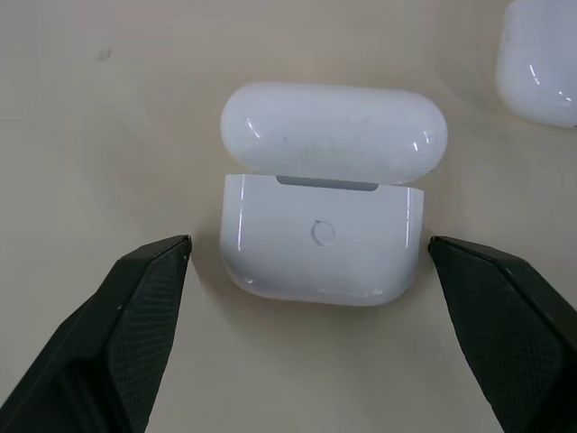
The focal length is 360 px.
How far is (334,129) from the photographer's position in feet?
0.26

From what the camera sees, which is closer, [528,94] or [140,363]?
[140,363]

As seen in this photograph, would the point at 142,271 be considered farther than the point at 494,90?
No

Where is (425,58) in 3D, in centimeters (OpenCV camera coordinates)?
(4.1, -4.7, 10.4)

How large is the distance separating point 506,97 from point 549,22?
1.9cm

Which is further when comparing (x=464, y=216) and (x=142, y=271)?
(x=464, y=216)

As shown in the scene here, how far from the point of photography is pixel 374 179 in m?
0.08

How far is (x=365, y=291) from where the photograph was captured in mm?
87

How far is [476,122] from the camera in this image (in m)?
0.10

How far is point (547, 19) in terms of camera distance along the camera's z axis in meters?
0.09

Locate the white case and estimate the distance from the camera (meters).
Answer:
(322, 193), 0.088 meters

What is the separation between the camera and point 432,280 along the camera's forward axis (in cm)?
9.9

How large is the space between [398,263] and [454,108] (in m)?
0.05

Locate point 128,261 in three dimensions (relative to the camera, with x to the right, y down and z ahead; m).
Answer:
(-0.032, 0.009, 0.072)

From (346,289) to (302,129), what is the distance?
0.130ft

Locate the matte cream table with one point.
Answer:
(109, 118)

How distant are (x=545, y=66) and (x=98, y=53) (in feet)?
0.43

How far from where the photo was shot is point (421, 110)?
0.08 meters

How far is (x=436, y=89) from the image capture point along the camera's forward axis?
4.10 inches
